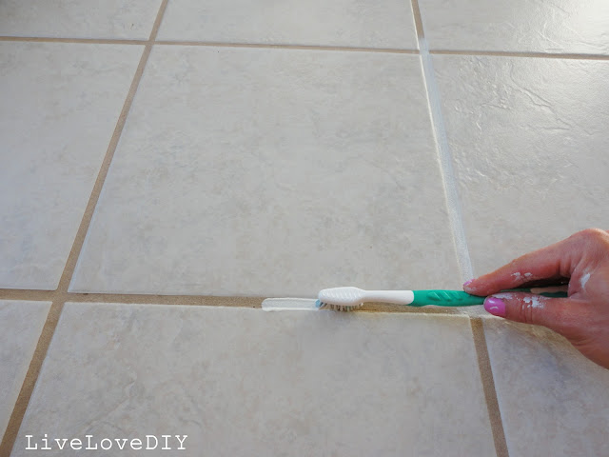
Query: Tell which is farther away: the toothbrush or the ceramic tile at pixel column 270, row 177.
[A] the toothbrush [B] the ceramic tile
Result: B
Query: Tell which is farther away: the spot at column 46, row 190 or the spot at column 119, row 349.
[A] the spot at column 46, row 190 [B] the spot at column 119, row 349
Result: A
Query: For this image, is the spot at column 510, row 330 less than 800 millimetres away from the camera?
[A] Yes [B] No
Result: A
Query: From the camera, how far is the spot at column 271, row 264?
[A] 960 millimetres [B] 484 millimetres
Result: B
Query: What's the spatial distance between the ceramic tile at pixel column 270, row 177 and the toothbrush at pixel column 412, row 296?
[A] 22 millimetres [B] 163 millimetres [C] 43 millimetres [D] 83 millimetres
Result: B
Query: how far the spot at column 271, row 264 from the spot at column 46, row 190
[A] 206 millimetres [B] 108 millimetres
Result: A
